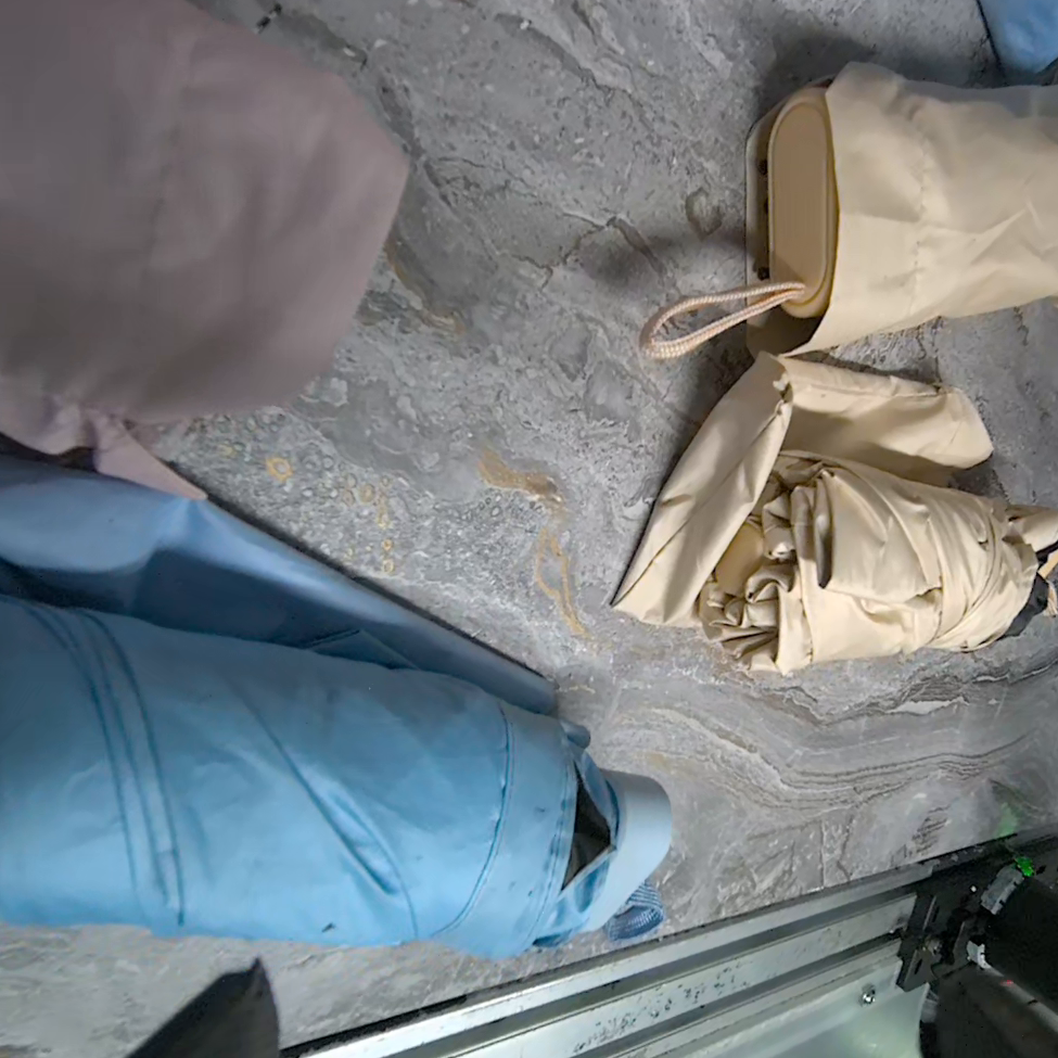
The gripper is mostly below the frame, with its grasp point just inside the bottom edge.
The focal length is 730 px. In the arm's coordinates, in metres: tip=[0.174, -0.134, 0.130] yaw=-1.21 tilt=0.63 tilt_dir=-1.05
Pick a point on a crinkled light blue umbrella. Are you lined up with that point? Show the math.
Crinkled light blue umbrella: pixel (170, 778)
Going straight down, the gripper lands at: (389, 737)
Gap right in the image ≈ -0.040 m
Gap up in the image ≈ 0.010 m, after correcting for the viewing angle (in raw pixels, the point is below the landing spot)
Image right, in the arm's axes = (cos(yaw), sin(yaw)) = (cos(-1.21), sin(-1.21)) = (0.353, -0.936)
Image up, in the arm's axes = (-sin(yaw), cos(yaw)) = (0.936, 0.353)
Move = gap right × image right + gap up × image up = -0.040 × (0.353, -0.936) + 0.010 × (0.936, 0.353) = (-0.005, 0.041) m
New position = tip + move = (0.174, -0.134) + (-0.005, 0.041) = (0.169, -0.093) m
Distance to move = √((-0.005)² + 0.041²) = 0.041 m
Lined up (within 0.02 m)? 0.041 ≥ 0.02, so no
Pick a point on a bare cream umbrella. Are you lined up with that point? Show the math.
Bare cream umbrella: pixel (857, 565)
Going straight down, the gripper lands at: (389, 737)
Gap right in the image ≈ 0.135 m
Gap up in the image ≈ 0.015 m
Image right, in the arm's axes = (cos(yaw), sin(yaw)) = (cos(-1.21), sin(-1.21)) = (0.353, -0.936)
Image up, in the arm's axes = (-sin(yaw), cos(yaw)) = (0.936, 0.353)
Move = gap right × image right + gap up × image up = 0.135 × (0.353, -0.936) + 0.015 × (0.936, 0.353) = (0.062, -0.121) m
New position = tip + move = (0.174, -0.134) + (0.062, -0.121) = (0.236, -0.255) m
Distance to move = √(0.062² + (-0.121)²) = 0.136 m
Lined up (within 0.02 m)? 0.136 ≥ 0.02, so no
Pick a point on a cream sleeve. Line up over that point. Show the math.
Cream sleeve: pixel (969, 192)
Going straight down, the gripper lands at: (389, 737)
Gap right in the image ≈ 0.181 m
Gap up in the image ≈ 0.109 m
Image right, in the arm's axes = (cos(yaw), sin(yaw)) = (cos(-1.21), sin(-1.21)) = (0.353, -0.936)
Image up, in the arm's axes = (-sin(yaw), cos(yaw)) = (0.936, 0.353)
Move = gap right × image right + gap up × image up = 0.181 × (0.353, -0.936) + 0.109 × (0.936, 0.353) = (0.166, -0.131) m
New position = tip + move = (0.174, -0.134) + (0.166, -0.131) = (0.340, -0.265) m
Distance to move = √(0.166² + (-0.131)²) = 0.211 m
Lined up already (within 0.02 m)? 0.211 ≥ 0.02, so no
